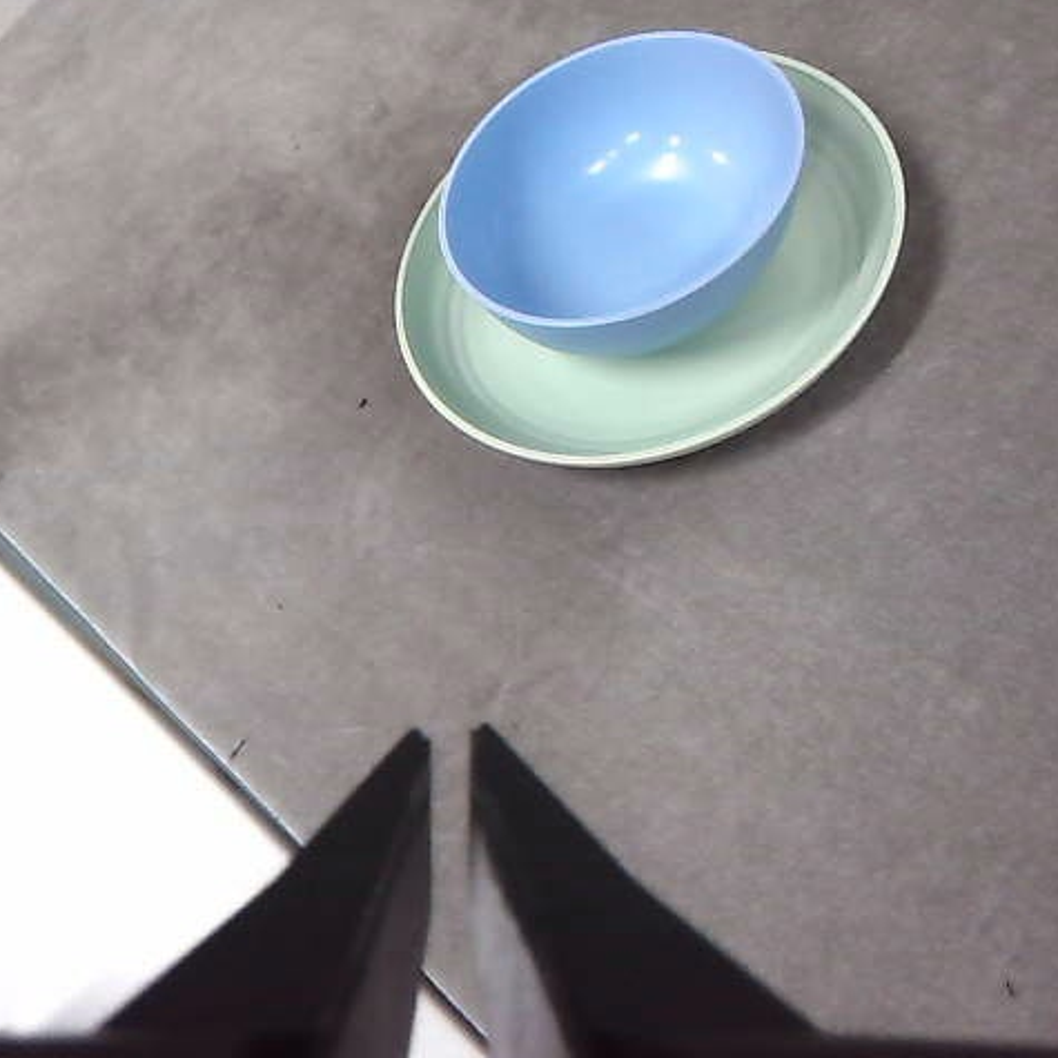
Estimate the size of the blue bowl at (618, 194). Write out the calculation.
Actual size ≈ 13.3 cm
Edges: (545, 344), (700, 33)
Size in the image = √((700 - 545)² + (344 - 33)²) = 347 px
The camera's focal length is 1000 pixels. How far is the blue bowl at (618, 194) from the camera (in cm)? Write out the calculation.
Distance = focal length × actual size / size in the image = 1000 × 13.3 / 347 = 38.3 cm
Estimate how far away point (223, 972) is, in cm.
7.3
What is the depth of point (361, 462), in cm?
43.1
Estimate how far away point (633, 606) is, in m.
0.357
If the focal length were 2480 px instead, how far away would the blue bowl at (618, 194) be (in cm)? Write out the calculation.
Distance = focal length × actual size / size in the image = 2480 × 13.3 / 347 = 95.1 cm
